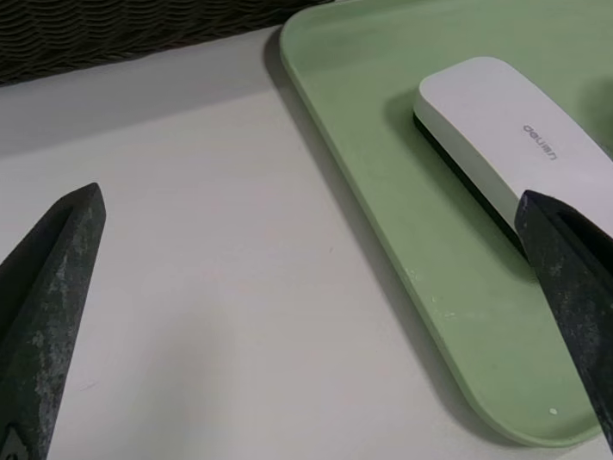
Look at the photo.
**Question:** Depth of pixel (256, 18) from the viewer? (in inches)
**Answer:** around 12.9in

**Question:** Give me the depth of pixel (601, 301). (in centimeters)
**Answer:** around 9.6cm

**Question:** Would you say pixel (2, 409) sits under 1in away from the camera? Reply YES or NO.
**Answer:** NO

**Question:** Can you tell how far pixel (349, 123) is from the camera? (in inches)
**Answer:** around 12.2in

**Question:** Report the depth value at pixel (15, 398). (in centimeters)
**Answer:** around 7.4cm

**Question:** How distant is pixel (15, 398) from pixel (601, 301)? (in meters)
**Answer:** around 0.093m

